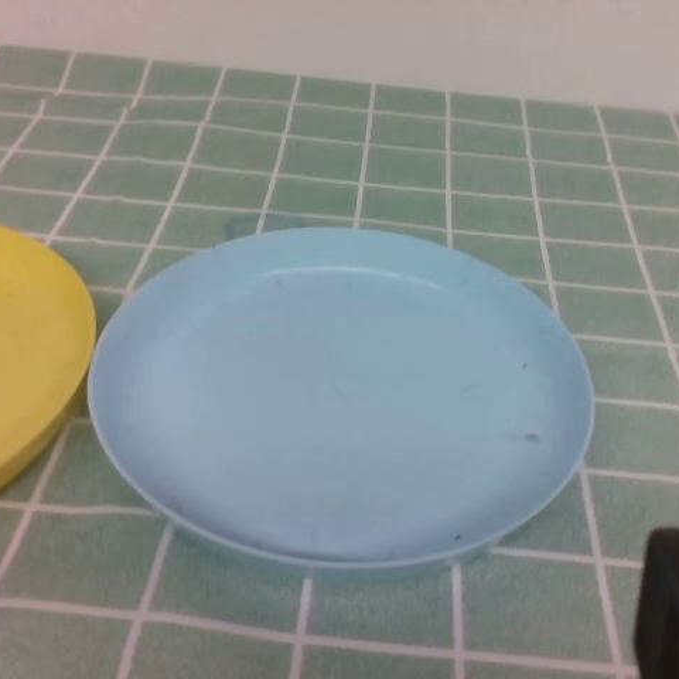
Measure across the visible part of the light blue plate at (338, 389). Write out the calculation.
Real size ≈ 19.0 cm
Edge pixels: (91, 414), (590, 383)
Size in pixels = √((590 - 91)² + (414 - 383)²) = 500 px
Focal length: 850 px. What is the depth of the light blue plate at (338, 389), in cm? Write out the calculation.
Distance = focal length · real size / size in pixels = 850 · 19.0 / 500 = 32.3 cm
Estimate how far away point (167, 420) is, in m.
0.320
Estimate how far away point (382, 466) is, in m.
0.315
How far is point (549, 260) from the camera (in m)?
0.439
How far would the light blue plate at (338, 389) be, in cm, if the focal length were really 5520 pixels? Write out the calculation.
Distance = focal length · real size / size in pixels = 5520 · 19.0 / 500 = 209.8 cm
